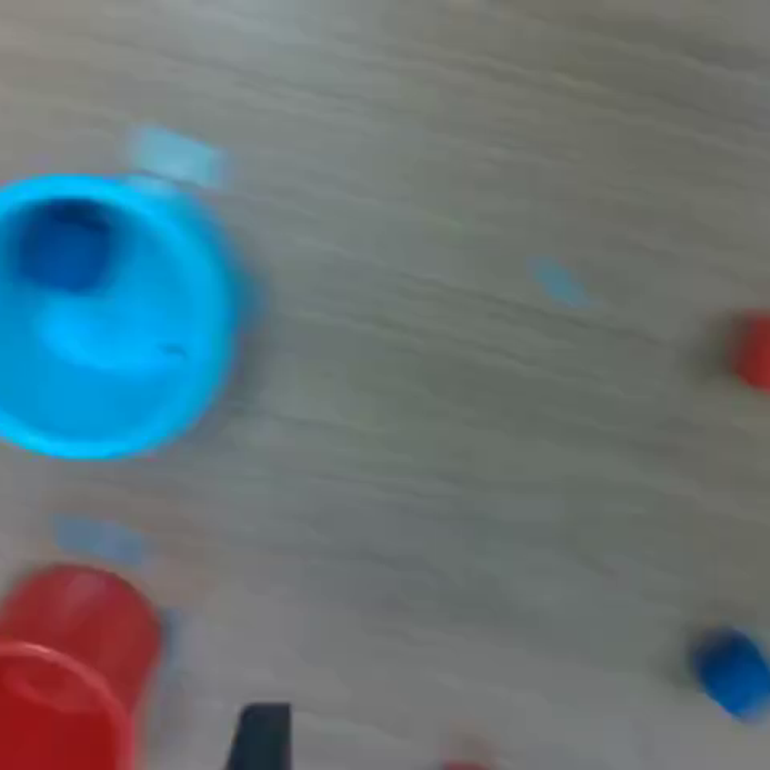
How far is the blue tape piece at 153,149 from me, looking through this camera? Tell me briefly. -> About 38.2 cm from the camera.
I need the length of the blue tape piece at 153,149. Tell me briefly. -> Roughly 3.7 cm at its longest.
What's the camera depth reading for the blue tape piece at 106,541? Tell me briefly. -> Roughly 44.8 cm.
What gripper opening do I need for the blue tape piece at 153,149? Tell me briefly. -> Probably around 1.8 cm.
